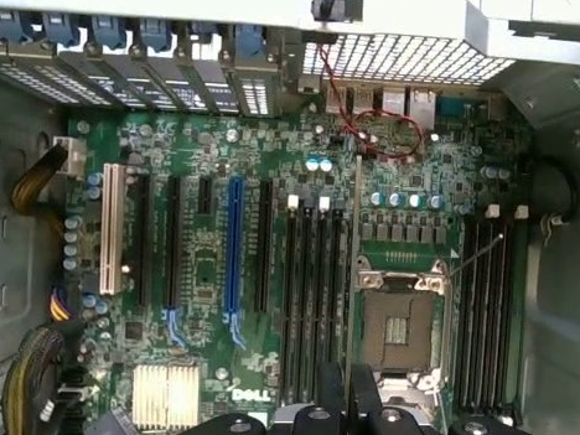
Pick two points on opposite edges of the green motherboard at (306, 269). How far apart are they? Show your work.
Real size ≈ 27.7 cm
Opposite edges: (66, 278), (466, 264)
Size in pixels = √((466 - 66)² + (278 - 264)²) = 400 px
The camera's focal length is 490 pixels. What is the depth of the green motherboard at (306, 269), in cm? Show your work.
Distance = focal length · real size / size in pixels = 490 · 27.7 / 400 = 33.9 cm
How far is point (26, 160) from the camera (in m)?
0.295
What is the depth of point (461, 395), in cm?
34.7
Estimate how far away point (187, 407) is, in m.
0.337
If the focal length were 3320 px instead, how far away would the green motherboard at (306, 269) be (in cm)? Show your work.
Distance = focal length · real size / size in pixels = 3320 · 27.7 / 400 = 229.9 cm
